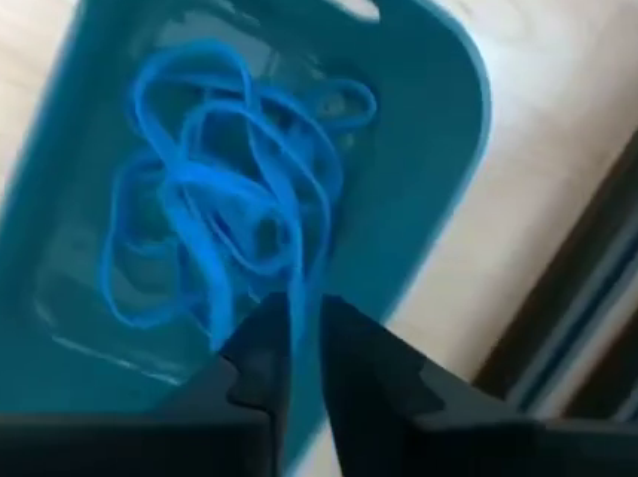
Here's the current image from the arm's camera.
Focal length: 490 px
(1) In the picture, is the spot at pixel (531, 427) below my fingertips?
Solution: yes
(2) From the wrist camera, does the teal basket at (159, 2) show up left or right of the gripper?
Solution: left
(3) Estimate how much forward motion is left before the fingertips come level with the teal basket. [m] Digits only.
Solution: 0.067
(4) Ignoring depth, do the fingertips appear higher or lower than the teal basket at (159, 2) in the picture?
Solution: lower
